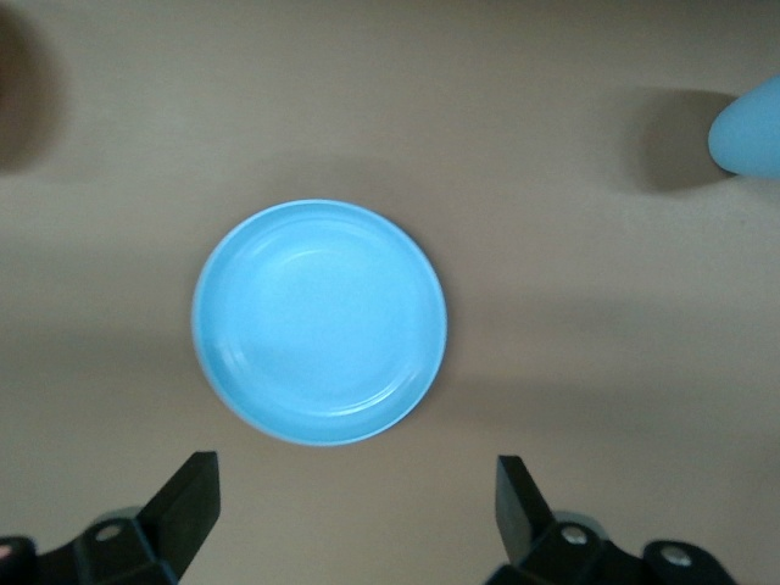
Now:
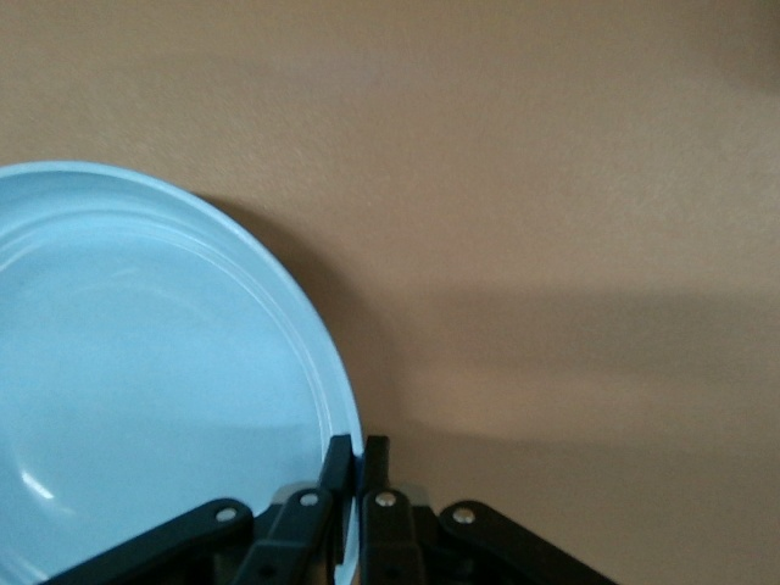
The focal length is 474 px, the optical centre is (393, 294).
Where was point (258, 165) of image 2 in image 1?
[396, 216]
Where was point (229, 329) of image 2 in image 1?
[384, 290]
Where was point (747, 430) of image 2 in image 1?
[614, 339]
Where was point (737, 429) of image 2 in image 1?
[609, 339]
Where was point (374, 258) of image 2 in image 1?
[447, 259]
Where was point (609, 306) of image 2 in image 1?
[553, 282]
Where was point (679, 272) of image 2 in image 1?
[584, 267]
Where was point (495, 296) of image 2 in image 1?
[501, 277]
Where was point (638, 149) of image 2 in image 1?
[566, 212]
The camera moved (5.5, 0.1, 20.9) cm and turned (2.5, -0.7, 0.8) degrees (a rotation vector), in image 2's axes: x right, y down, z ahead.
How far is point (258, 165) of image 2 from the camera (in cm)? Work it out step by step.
Same point in image 1: (396, 216)
Lens distortion: small
With the camera's turn undone = (396, 216) rotated by (-2.5, 0.7, -0.8) degrees = (401, 237)
Shift in x = 401 − 258 = 143 px
Pixels from centre = 401 − 393 = 8 px
Depth = (focal length × move right − pixels from centre × move ahead) ÷ shift = (474 × 5.5 − 8 × 20.9) ÷ 143 = (2607 − 167.2) ÷ 143 = 2439.8 ÷ 143 = 17.1 cm
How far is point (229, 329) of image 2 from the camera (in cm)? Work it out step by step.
Same point in image 1: (384, 290)
Lens distortion: small
With the camera's turn undone = (384, 290) rotated by (-2.5, 0.7, -0.8) degrees = (390, 311)
Shift in x = 390 − 229 = 161 px
Pixels from centre = 390 − 393 = -3 px
Depth = (focal length × move right − pixels from centre × move ahead) ÷ shift = (474 × 5.5 − (-3) × 20.9) ÷ 161 = (2607 − (-62.7)) ÷ 161 = 2669.7 ÷ 161 = 16.6 cm
